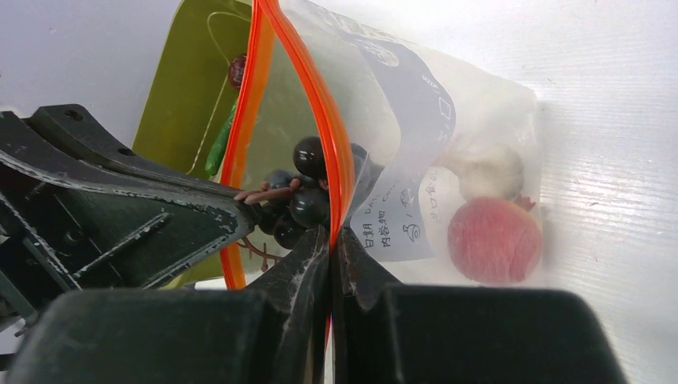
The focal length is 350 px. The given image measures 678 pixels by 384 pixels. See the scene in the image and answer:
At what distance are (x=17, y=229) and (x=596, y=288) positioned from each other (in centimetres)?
38.0

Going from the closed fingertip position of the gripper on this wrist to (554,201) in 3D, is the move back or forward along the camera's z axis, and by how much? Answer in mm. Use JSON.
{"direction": "forward", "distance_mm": 159}

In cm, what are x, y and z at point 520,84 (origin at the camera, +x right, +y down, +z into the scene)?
(18.2, -10.4, 33.7)

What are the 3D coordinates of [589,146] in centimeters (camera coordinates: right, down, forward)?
(22.0, -3.8, 29.6)

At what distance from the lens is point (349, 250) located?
11.3 centimetres

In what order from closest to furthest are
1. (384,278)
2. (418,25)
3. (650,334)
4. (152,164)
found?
(384,278), (152,164), (650,334), (418,25)

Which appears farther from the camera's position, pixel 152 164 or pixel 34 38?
pixel 34 38

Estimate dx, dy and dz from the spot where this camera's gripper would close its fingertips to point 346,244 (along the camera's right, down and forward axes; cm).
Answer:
(0.6, 0.0, -3.1)

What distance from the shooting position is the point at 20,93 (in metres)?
0.491

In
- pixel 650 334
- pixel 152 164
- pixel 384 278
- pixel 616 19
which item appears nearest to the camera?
pixel 384 278

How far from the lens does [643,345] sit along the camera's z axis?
10.24 inches

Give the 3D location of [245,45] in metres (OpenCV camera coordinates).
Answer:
(-0.151, -0.240, 0.567)

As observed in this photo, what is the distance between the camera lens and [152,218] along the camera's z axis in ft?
0.483

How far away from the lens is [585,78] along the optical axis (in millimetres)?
303

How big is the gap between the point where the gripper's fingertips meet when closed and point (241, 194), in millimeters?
42

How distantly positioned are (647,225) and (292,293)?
0.315m

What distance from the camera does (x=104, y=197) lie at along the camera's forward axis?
0.147 meters

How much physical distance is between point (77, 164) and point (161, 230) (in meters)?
0.047

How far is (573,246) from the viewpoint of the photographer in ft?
0.968

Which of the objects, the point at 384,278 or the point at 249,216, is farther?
the point at 249,216

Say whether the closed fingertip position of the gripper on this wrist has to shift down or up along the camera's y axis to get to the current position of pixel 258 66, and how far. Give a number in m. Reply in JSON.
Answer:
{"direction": "up", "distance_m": 0.075}

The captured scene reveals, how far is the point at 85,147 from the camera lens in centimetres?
16.1

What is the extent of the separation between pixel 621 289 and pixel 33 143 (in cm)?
39.1

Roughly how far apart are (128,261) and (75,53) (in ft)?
1.768

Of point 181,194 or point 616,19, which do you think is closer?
point 181,194

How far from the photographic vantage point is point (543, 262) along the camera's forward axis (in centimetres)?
30.8

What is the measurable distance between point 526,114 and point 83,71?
2.047 ft
